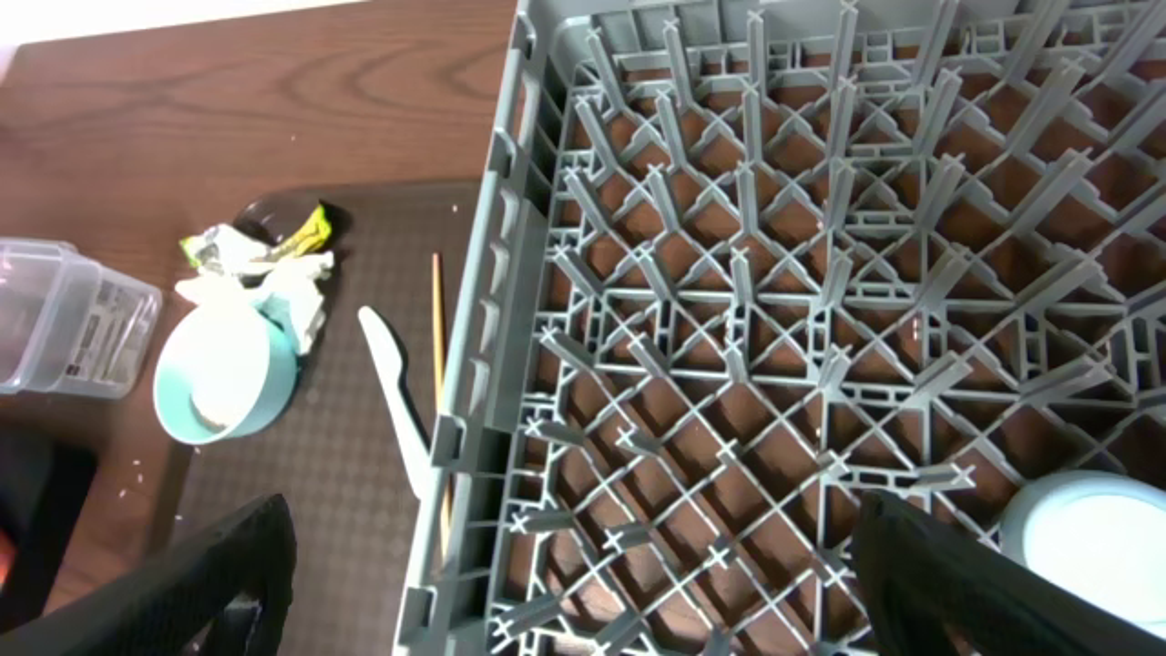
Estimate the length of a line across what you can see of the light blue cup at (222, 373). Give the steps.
Physical size ≈ 12.1 cm
Edge pixels: (157, 373), (296, 373)
Size in the image = 296 - 157 = 139 px
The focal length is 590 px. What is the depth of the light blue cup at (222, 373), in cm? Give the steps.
Distance from the camera = focal length · physical size / size in the image = 590 · 12.1 / 139 = 51.4 cm
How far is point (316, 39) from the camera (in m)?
0.62
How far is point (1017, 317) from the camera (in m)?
0.34
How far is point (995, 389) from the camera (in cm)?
34.1
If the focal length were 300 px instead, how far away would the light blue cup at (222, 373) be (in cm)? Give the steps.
Distance from the camera = focal length · physical size / size in the image = 300 · 12.1 / 139 = 26.1 cm
